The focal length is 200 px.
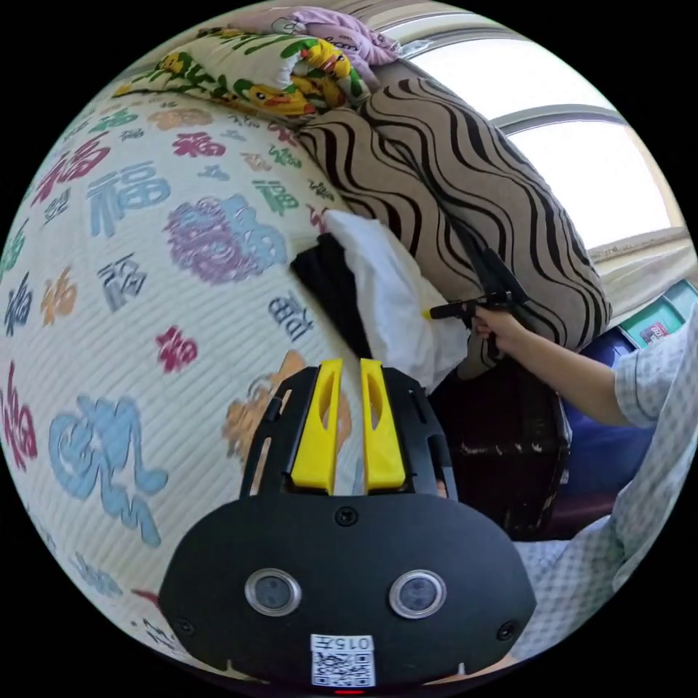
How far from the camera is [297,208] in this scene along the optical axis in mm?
370

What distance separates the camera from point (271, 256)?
298 millimetres

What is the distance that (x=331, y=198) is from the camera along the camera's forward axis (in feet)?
1.549

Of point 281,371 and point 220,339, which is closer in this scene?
point 220,339

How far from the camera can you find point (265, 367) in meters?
0.254

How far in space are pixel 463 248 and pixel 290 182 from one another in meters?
0.491

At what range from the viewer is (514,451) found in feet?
1.124

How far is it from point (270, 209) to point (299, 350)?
0.288 m

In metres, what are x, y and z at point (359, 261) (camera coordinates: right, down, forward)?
(0.015, -0.160, 0.324)

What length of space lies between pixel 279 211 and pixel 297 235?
0.218 ft

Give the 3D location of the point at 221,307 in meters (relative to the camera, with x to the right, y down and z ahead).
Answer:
(-0.165, -0.062, 0.226)

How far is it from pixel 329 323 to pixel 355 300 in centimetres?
6.1

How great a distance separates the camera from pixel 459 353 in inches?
18.67

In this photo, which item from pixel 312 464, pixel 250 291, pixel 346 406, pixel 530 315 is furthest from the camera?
pixel 530 315

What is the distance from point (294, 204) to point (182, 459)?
1.615 feet

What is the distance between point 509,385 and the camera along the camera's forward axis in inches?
19.83

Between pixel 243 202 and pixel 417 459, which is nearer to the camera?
pixel 417 459

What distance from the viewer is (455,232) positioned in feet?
1.537

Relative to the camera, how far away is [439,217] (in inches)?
18.01

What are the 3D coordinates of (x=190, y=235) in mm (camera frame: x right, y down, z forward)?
(-225, -169, 201)

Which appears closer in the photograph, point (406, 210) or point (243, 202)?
point (243, 202)

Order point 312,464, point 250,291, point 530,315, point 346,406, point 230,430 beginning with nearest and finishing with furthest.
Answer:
point 312,464, point 230,430, point 250,291, point 346,406, point 530,315

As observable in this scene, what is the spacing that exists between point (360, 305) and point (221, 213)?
28.5cm
